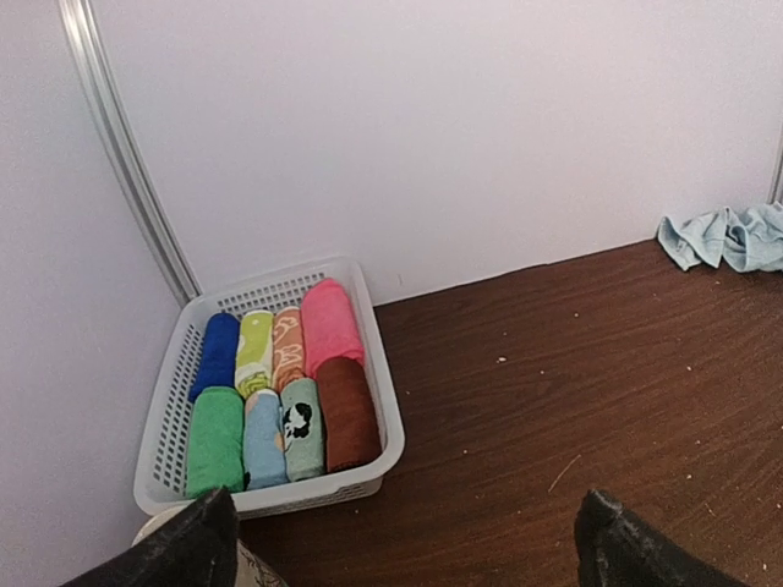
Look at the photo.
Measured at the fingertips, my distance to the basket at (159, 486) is 0.36 metres.
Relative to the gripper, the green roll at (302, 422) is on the left.
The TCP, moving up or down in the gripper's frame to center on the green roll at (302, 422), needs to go 0.19 metres down.
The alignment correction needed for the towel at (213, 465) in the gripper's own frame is 0.19 metres left and 0.21 metres down.
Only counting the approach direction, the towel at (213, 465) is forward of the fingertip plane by 0.20 metres.
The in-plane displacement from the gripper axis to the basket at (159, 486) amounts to 0.24 metres left and 0.21 metres down.
